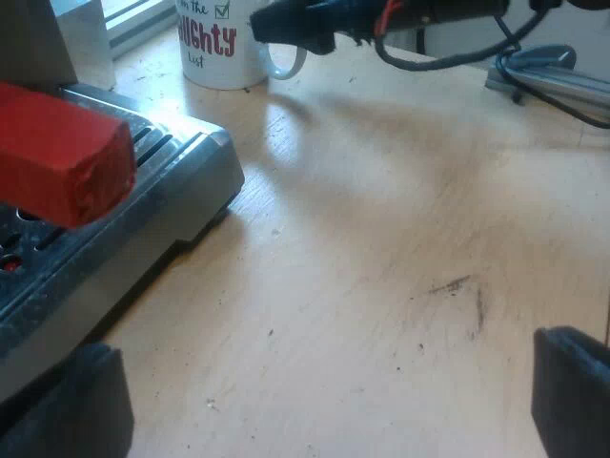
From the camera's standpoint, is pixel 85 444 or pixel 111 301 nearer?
pixel 85 444

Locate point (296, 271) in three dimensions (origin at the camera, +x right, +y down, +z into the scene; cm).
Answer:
(-1.0, 1.7, 36.0)

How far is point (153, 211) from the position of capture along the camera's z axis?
317mm

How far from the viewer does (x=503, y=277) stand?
0.369 m

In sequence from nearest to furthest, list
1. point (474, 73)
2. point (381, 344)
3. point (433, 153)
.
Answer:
1. point (381, 344)
2. point (433, 153)
3. point (474, 73)

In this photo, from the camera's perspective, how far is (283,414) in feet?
0.943

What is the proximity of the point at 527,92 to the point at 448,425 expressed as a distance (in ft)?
1.187

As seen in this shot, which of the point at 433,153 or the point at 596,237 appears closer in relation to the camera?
the point at 596,237

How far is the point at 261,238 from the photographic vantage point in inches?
14.97

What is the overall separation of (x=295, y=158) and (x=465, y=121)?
0.163m

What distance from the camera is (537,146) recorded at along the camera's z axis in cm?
48.7

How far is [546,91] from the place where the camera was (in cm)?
52.8

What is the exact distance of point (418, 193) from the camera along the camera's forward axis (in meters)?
0.429

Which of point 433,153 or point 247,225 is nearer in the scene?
point 247,225

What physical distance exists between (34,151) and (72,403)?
0.048 m

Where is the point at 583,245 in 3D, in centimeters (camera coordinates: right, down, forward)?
(18.5, 0.1, 39.8)

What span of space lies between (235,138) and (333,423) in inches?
10.18

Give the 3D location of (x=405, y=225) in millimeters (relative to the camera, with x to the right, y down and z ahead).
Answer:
(64, -12, 401)

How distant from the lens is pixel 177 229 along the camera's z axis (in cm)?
33.7

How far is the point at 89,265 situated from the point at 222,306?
8.2 cm

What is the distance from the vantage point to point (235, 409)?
28.8 centimetres

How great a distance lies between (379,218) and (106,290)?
19.2 centimetres

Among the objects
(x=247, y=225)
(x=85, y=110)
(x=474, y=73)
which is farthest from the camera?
(x=474, y=73)
